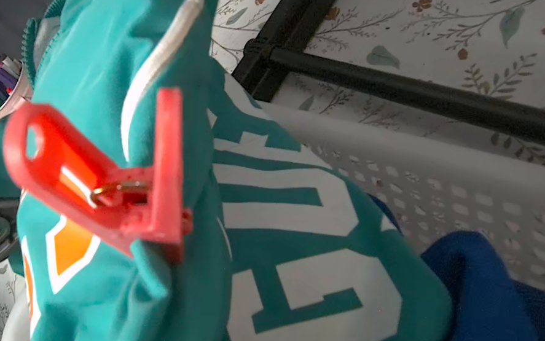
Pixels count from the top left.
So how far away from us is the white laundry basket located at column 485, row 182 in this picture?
The depth is 21.5 cm.

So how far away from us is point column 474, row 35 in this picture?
The depth is 36.5 cm.

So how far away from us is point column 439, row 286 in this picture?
The depth is 16.8 cm.

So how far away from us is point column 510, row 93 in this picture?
The depth is 33.6 cm.

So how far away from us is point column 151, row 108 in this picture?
The depth is 8.3 cm.

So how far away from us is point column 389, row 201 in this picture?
The depth is 26.8 cm.

